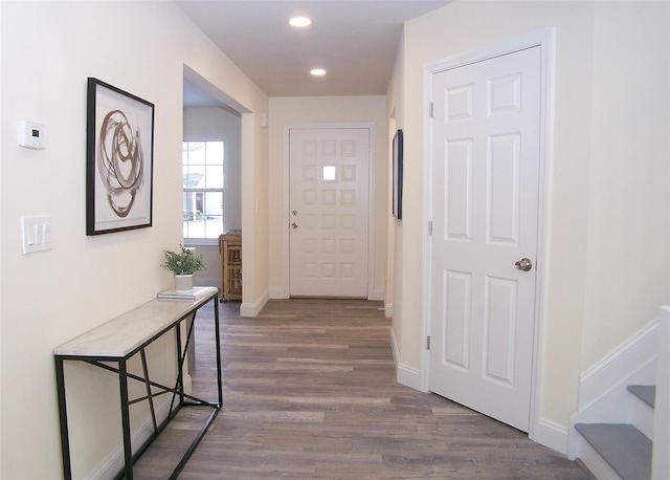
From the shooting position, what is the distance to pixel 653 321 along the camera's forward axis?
2.32 m

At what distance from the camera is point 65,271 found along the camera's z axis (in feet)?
6.20

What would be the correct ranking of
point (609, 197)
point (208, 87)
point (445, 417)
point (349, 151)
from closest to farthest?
point (609, 197), point (445, 417), point (208, 87), point (349, 151)

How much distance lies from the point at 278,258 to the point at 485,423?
12.4 feet

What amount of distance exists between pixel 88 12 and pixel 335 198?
4.23m

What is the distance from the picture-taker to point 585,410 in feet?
7.83

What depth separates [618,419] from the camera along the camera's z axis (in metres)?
2.37

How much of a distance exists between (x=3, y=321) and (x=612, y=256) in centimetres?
250

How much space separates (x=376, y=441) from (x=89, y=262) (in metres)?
1.68

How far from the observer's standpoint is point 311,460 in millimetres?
2418

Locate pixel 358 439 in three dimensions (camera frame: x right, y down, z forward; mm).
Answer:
(126, 1071, 2631)

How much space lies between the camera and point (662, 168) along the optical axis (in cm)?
227

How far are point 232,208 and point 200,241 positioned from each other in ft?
2.13

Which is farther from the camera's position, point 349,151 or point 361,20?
point 349,151

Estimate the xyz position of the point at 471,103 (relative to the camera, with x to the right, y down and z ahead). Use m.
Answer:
(0.79, -0.79, 2.84)

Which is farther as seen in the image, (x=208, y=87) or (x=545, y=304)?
(x=208, y=87)

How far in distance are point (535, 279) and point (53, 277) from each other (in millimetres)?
2215

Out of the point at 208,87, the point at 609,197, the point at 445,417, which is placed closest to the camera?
the point at 609,197

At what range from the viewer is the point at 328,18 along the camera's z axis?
3260mm

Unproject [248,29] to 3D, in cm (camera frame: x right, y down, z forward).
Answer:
(-61, -148, 346)

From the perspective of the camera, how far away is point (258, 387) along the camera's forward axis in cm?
332

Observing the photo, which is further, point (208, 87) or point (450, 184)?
point (208, 87)

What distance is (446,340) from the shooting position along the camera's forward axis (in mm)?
3100
